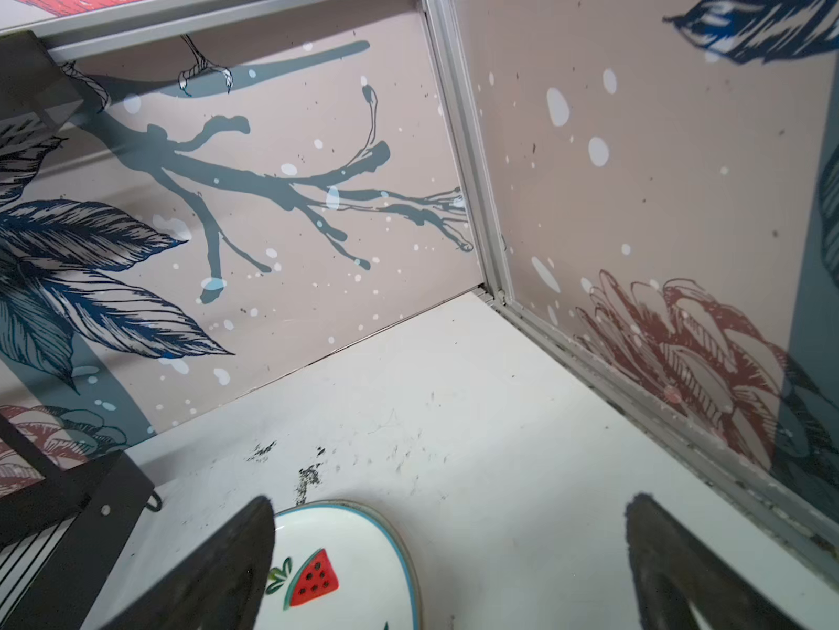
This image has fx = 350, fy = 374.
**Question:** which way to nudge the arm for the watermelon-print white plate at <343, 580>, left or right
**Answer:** Left.

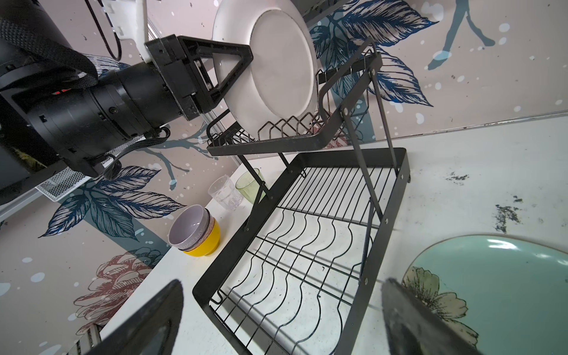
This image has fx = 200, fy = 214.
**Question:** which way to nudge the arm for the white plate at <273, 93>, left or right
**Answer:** Left.

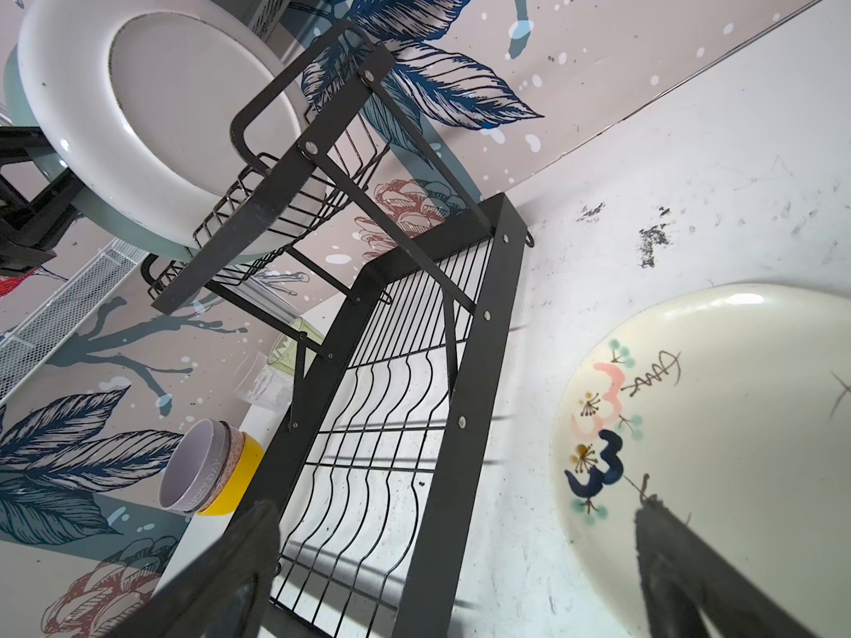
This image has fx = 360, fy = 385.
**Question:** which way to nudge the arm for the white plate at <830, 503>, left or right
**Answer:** Right.

